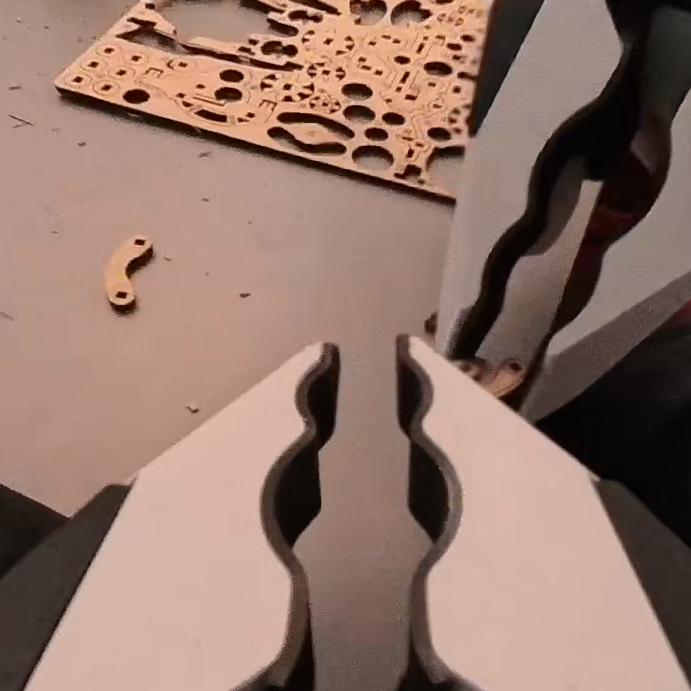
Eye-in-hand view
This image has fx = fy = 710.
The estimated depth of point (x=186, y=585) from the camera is 7.9 centimeters.
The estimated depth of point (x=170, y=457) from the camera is 10.1 centimeters.
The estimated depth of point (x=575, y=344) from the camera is 16.7 centimeters.
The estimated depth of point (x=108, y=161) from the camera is 26.9 centimeters.
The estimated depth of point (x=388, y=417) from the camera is 20.2 centimeters.
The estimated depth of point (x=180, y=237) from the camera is 24.5 centimeters.
